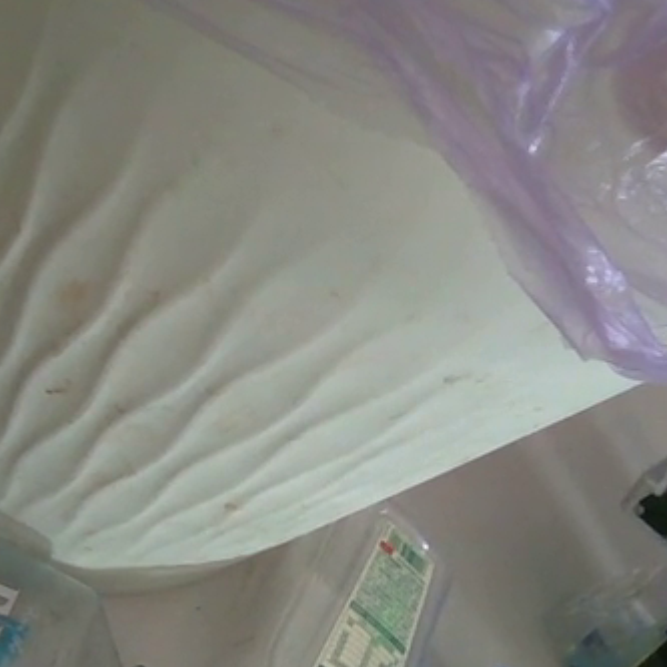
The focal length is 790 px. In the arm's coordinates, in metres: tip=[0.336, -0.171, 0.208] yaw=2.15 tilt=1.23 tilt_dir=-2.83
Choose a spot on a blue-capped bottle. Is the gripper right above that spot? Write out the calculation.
Blue-capped bottle: pixel (5, 665)
Where the gripper would land: below the picture
Error right in the picture ≈ 0.002 m
Error up in the picture ≈ 0.031 m
Picture right, in the arm's axes = (cos(yaw), sin(yaw)) = (cos(2.15), sin(2.15)) = (-0.547, 0.837)
Picture up, in the arm's axes = (-sin(yaw), cos(yaw)) = (-0.837, -0.547)
Move = error right * picture right + error up * picture up = 0.002 * (-0.547, 0.837) + 0.031 * (-0.837, -0.547) = (-0.027, -0.015) m
New position = tip + move = (0.336, -0.171) + (-0.027, -0.015) = (0.309, -0.186) m
Distance to move = sqrt((-0.027)^2 + (-0.015)^2) = 0.031 m
Lined up (within 0.02 m)? 0.031 >= 0.02, so no
